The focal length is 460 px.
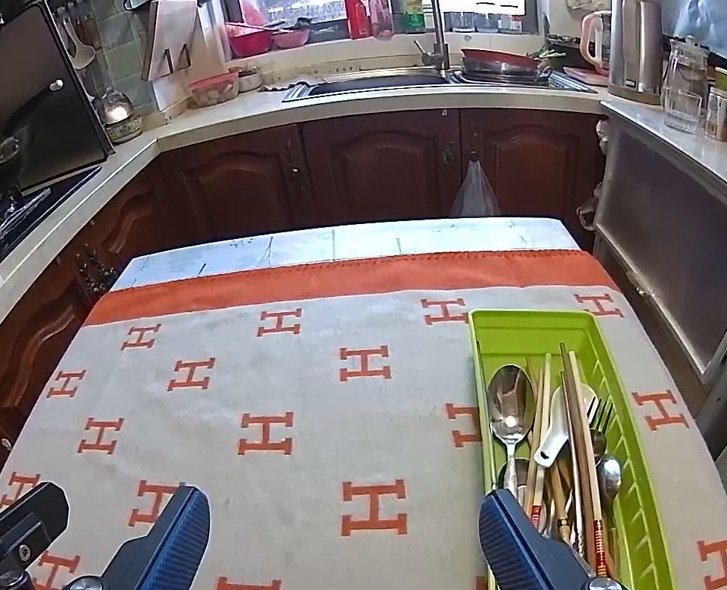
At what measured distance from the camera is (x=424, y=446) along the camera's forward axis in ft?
1.115

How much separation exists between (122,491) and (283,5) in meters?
1.646

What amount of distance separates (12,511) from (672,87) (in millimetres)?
1169

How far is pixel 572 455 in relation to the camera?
29.1 centimetres

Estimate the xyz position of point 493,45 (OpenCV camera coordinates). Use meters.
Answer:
(0.445, -0.885, 1.379)

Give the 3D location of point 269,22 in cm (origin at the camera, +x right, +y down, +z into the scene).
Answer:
(-32.1, -102.1, 144.4)

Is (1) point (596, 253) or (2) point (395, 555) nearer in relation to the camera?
(2) point (395, 555)

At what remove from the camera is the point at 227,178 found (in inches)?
42.72

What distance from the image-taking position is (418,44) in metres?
1.315

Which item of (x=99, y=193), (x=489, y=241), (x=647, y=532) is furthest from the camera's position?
(x=99, y=193)

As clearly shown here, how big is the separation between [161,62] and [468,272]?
1060mm

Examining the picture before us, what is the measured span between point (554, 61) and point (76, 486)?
1557 mm

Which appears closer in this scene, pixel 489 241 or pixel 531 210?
pixel 489 241

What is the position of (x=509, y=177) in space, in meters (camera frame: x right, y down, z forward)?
(0.363, -0.305, 1.089)

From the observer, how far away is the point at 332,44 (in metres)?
1.405

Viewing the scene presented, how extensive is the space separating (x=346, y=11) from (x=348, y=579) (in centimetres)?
162.3

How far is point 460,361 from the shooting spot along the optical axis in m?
0.412

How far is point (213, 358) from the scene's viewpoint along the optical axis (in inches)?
17.82

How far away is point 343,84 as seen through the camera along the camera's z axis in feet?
4.084

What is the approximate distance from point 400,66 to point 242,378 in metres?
1.343

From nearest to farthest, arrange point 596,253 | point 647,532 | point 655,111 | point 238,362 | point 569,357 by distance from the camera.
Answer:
point 647,532, point 569,357, point 238,362, point 655,111, point 596,253

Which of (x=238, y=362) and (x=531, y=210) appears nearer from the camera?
(x=238, y=362)

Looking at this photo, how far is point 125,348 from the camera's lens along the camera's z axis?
489 mm
